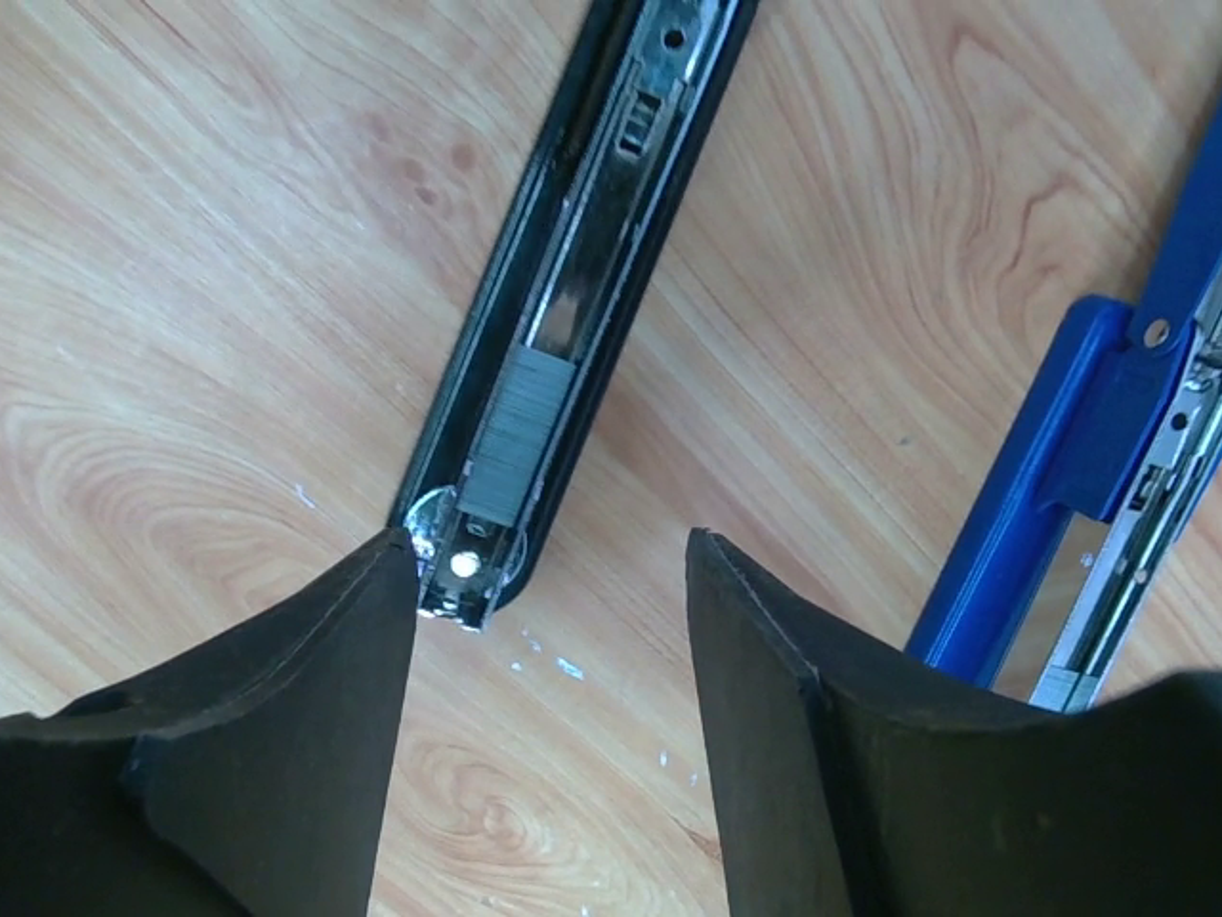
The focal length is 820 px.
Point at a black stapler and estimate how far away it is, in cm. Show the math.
Pixel: (577, 285)
Edges: (488, 268), (630, 324)
Size in pixels = sqrt((630 - 488)^2 + (324 - 268)^2) = 153 px
True size: about 3.3 cm
Distance from the camera = focal length * true size / size in pixels = 820 * 3.3 / 153 = 17.7 cm
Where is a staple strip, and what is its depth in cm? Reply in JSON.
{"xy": [508, 453], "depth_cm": 18.6}
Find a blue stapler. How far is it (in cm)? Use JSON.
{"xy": [1163, 383], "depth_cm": 16.8}
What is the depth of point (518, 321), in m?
0.180
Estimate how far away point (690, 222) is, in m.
0.182
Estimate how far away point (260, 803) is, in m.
0.072
